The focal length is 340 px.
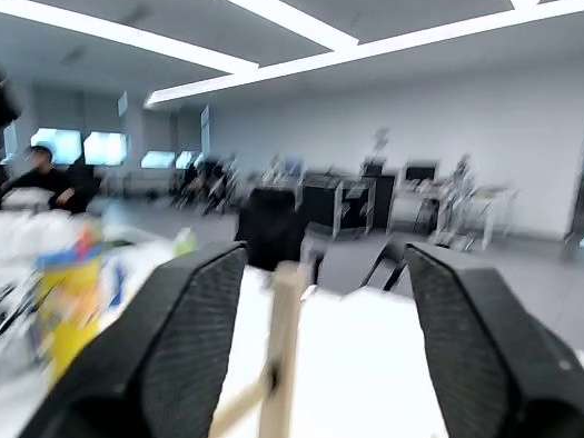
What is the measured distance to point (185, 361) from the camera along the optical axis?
7.0 centimetres

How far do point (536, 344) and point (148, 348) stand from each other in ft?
0.210

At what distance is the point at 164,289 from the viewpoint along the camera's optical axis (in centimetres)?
7.1

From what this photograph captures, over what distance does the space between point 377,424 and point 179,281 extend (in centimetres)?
49.1

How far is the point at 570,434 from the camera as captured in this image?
0.039 metres

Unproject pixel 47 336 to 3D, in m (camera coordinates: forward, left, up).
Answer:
(0.563, 0.384, -0.186)

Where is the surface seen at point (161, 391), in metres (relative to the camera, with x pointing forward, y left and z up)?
(0.063, 0.023, -0.031)

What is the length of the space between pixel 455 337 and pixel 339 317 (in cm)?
74.3

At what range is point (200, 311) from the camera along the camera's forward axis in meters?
0.074

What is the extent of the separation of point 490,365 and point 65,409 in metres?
0.065

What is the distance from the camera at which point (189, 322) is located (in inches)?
2.77

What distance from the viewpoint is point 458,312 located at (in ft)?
0.201

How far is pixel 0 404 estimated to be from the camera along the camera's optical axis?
0.503m

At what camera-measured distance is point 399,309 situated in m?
0.814

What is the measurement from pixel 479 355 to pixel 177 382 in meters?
0.056

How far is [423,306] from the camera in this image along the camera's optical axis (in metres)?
0.080

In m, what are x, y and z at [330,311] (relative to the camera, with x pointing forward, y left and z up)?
(0.798, -0.094, -0.224)
